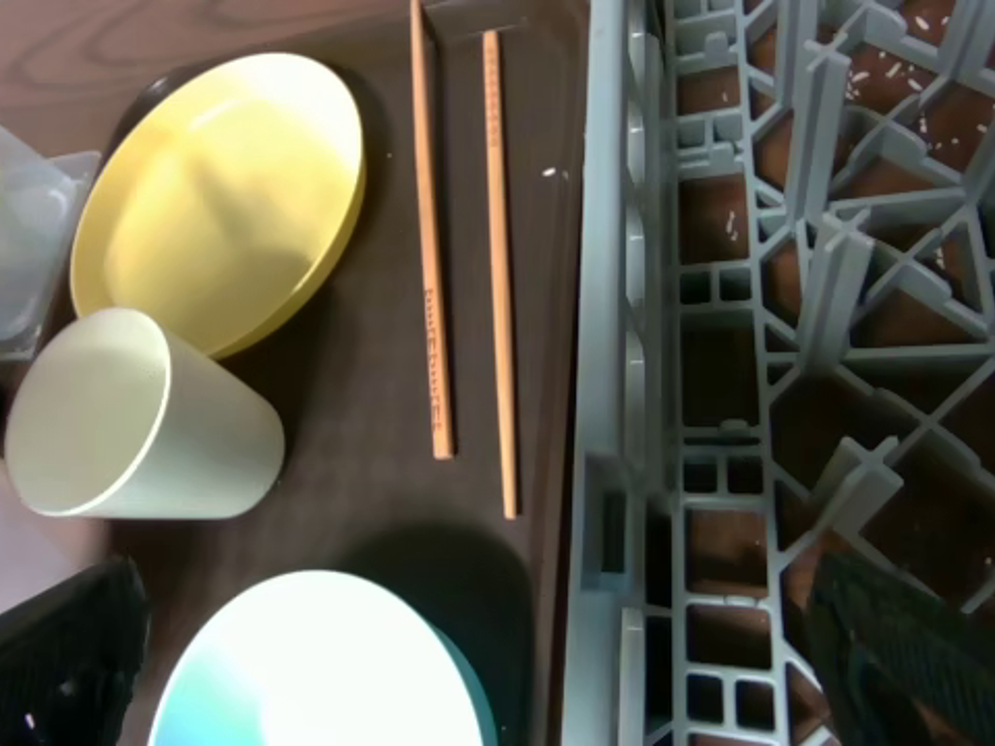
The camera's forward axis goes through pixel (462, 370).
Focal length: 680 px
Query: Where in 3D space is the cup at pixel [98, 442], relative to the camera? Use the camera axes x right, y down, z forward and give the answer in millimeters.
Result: [-137, 28, 252]
